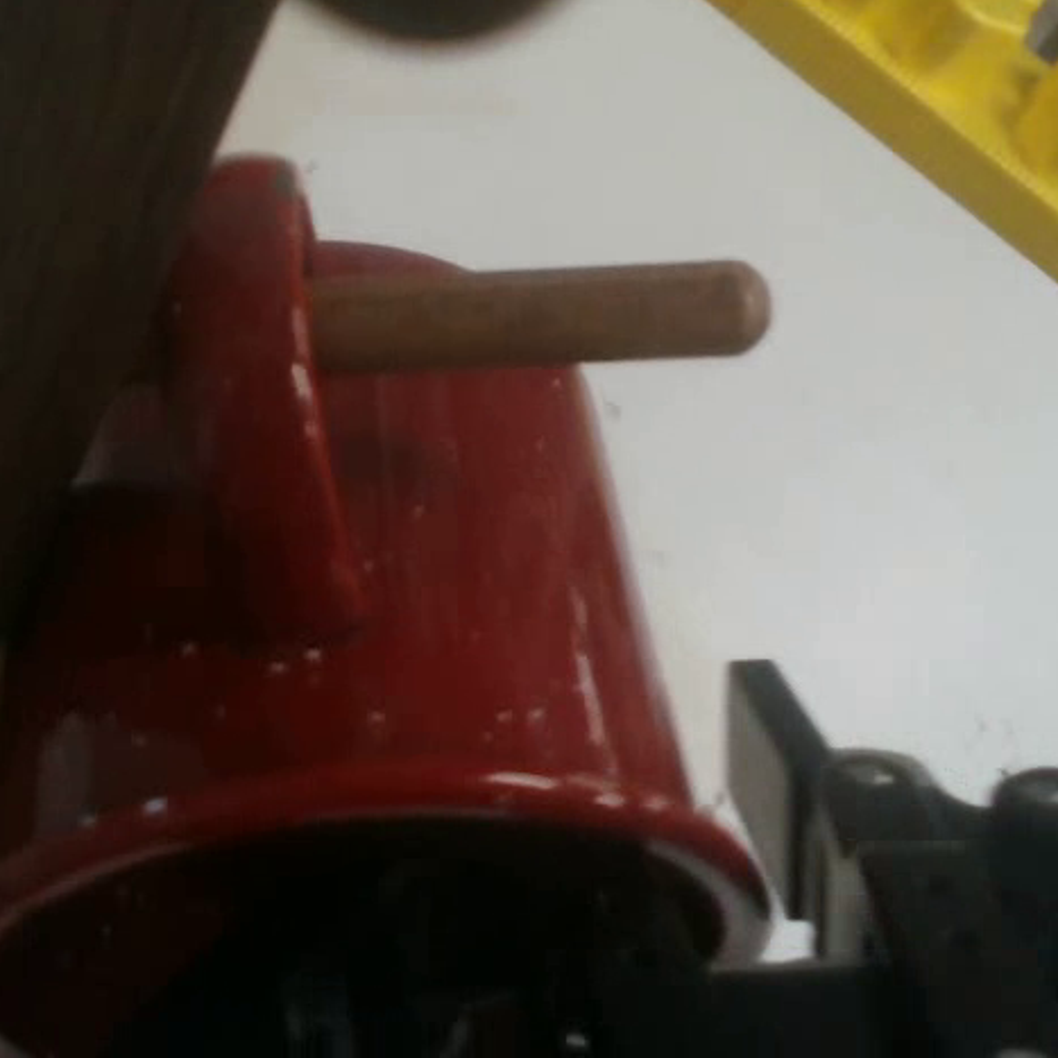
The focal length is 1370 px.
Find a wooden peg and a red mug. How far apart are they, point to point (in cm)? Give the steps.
Wooden peg: pixel (556, 316), depth: about 13.0 cm
Red mug: pixel (377, 651), depth: about 12.8 cm
Gap in the image plane: about 3.6 cm
Depth gap = 13.0 - 12.8 = 0.2 cm
Straight-line distance = sqrt(gap in the image plane^2 + depth gap^2) = sqrt(3.6^2 + 0.2^2) = 3.6 cm
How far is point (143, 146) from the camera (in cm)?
10.8
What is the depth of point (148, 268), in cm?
12.0
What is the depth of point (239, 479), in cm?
12.7
